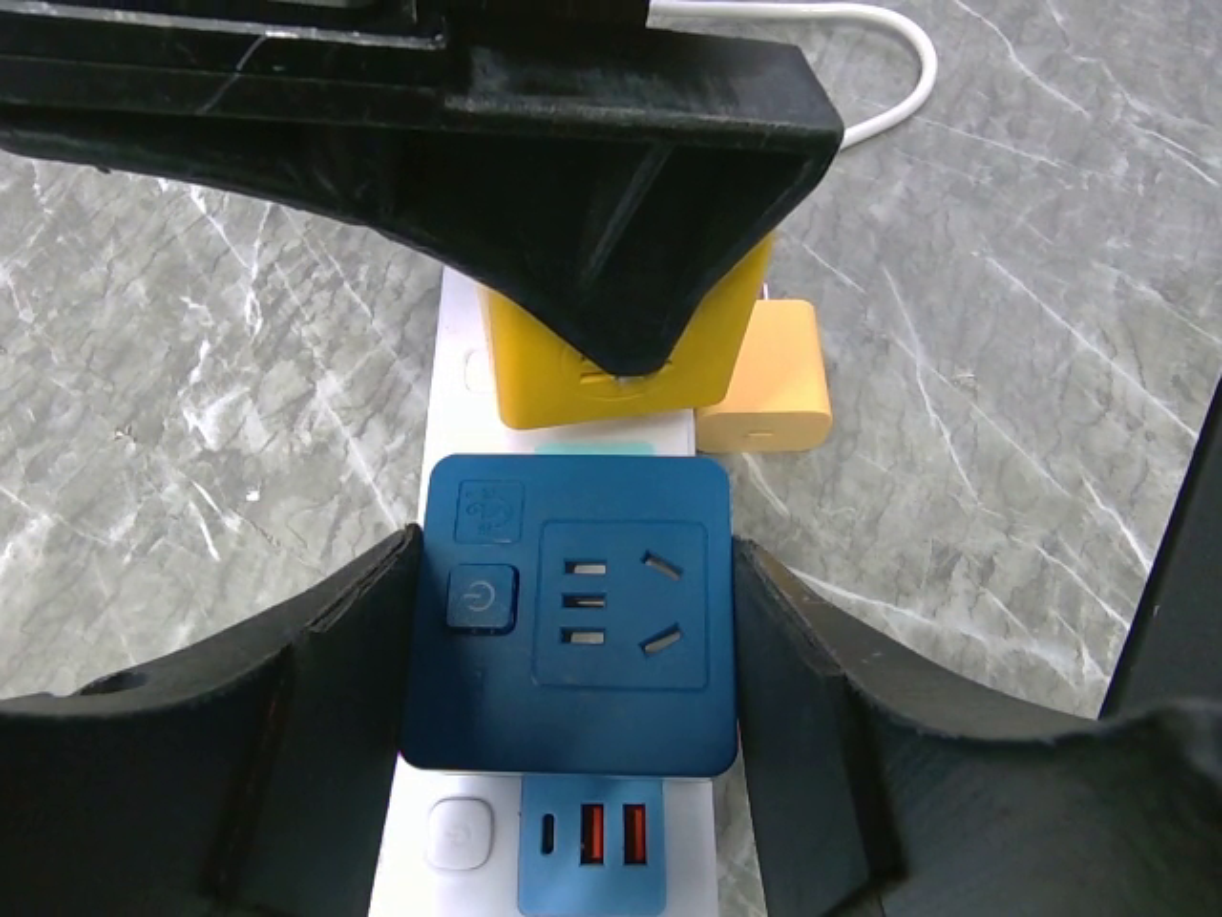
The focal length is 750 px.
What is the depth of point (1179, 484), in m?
0.24
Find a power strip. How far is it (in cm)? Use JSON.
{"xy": [447, 864], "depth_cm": 17.0}
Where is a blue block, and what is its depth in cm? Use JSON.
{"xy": [604, 677], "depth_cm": 13.0}
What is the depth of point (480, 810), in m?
0.17
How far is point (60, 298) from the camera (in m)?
0.28
